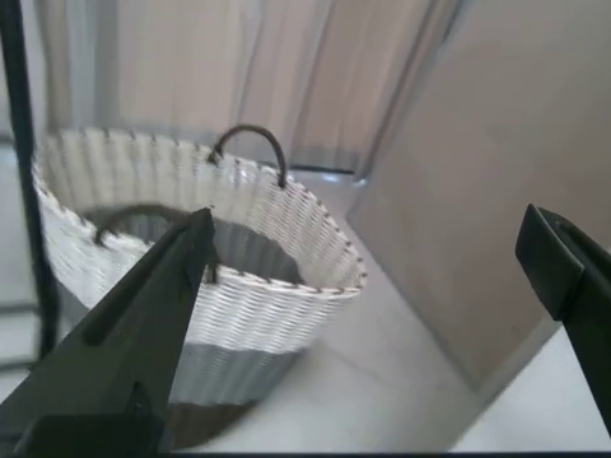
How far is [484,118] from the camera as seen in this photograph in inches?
42.11

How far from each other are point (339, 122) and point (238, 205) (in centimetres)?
101.3

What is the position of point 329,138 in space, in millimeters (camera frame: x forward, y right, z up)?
(1728, 102, 381)

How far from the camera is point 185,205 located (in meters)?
0.805

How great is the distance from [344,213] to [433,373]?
28.90 inches

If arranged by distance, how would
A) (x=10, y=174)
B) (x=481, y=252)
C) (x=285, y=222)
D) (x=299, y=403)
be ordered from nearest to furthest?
(x=285, y=222) < (x=299, y=403) < (x=481, y=252) < (x=10, y=174)

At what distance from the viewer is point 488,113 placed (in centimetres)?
106.2

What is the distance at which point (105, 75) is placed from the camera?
1.294 meters

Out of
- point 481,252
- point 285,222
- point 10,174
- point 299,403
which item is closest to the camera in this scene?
point 285,222

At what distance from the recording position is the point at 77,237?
1.682 feet

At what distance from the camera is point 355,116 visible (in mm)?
1706

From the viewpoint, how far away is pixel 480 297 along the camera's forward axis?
104.4 centimetres

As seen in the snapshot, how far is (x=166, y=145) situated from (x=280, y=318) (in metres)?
0.388

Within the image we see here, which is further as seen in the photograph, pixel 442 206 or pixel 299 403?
pixel 442 206

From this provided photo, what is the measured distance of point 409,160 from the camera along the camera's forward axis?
1.318 meters

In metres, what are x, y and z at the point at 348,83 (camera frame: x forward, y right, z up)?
(1.606, 0.170, 0.571)

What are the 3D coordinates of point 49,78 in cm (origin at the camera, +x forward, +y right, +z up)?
(124.6, -74.5, 44.0)

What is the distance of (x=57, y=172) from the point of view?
68.2 centimetres

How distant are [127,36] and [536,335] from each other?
140.8cm

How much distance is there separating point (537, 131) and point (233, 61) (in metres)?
0.991

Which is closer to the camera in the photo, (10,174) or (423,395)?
(423,395)

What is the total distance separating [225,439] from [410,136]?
3.308 feet

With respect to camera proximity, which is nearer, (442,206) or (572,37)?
(572,37)
